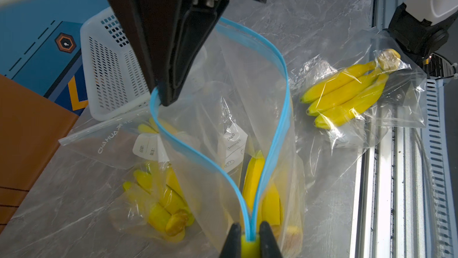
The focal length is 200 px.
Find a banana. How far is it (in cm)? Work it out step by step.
Pixel: (342, 113)
Edges: (319, 127), (384, 85)
Size in pixels = sqrt((384 - 319)^2 + (127 - 85)^2) = 77 px
Actual size: about 15.3 cm
Distance from the camera = focal length * actual size / size in pixels = 200 * 15.3 / 77 = 39.7 cm
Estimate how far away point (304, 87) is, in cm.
47.1
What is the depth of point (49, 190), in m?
0.464
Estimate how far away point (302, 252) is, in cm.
33.9
